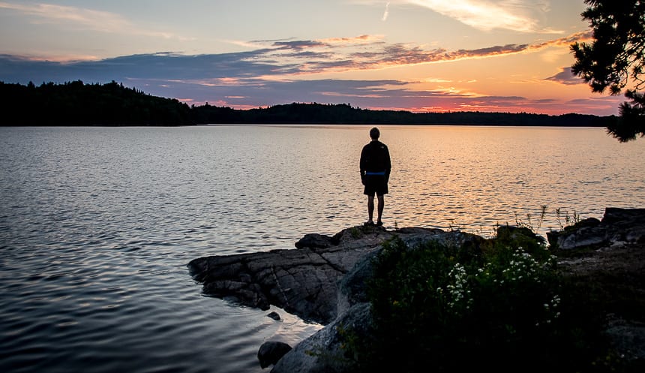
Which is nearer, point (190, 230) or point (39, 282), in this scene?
point (39, 282)

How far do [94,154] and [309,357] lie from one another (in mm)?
66319

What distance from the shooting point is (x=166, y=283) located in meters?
12.9

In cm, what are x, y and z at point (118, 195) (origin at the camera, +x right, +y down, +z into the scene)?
(-1171, 52, 2897)

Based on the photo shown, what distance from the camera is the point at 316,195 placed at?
30406 millimetres

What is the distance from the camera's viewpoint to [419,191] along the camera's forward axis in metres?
33.0

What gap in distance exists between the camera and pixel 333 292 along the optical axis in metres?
11.6

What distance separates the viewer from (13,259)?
14.6m

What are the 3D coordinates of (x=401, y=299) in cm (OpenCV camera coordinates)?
(100, 142, 640)

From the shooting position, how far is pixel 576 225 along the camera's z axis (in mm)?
15875

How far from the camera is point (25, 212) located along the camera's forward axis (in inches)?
872

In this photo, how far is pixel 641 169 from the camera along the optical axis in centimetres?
5025

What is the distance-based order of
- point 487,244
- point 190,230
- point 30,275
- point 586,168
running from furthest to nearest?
point 586,168
point 190,230
point 30,275
point 487,244

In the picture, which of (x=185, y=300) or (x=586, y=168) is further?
(x=586, y=168)

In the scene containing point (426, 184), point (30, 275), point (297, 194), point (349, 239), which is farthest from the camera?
point (426, 184)

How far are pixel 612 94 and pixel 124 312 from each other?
14.1m

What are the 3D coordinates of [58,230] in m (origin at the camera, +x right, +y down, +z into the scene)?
(-9.85, 1.62, 18.84)

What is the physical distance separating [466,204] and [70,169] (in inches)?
1318

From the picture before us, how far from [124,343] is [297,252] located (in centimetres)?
602

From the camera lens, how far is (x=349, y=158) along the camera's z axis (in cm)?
6694

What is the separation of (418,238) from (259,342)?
3.60m

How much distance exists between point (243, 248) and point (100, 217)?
8485 mm
